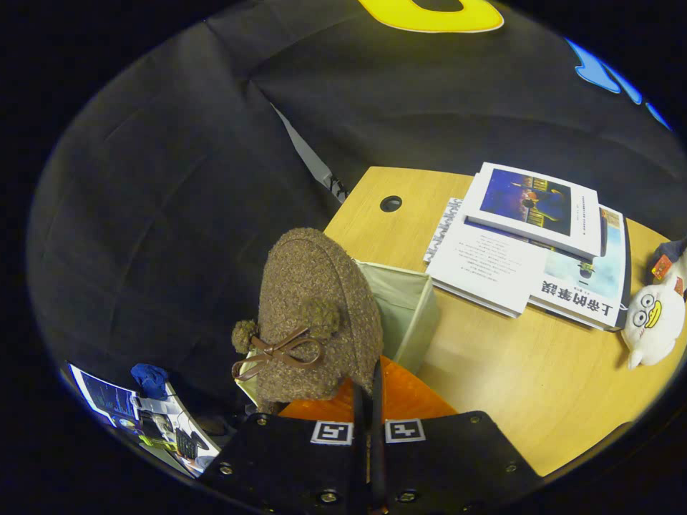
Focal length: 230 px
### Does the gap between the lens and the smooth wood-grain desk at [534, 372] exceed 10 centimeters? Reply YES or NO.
YES.

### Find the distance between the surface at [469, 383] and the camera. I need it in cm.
28.3 centimeters.

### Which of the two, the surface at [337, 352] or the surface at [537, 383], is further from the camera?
The surface at [537, 383].

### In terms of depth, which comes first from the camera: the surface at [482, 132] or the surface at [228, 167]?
The surface at [482, 132].

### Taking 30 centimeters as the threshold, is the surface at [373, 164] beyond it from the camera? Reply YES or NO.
YES.

